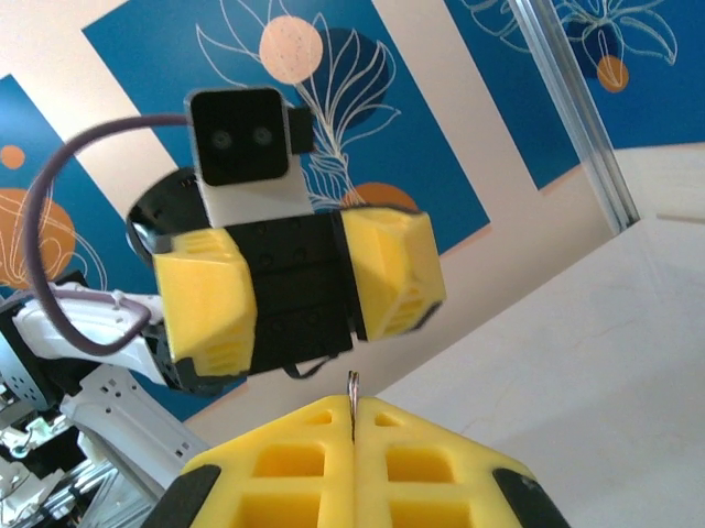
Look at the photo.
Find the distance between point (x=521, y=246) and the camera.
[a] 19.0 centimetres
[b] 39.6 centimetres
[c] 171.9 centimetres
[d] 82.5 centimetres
d
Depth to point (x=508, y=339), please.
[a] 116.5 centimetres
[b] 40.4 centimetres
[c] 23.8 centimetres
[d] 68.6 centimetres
d
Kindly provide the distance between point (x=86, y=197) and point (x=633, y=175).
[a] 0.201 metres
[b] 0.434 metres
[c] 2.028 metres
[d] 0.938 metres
d
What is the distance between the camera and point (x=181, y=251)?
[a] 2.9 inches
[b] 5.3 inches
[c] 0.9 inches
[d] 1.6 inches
b
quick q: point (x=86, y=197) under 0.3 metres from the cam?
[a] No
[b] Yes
a
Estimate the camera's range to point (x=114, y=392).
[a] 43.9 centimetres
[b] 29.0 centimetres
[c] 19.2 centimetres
a
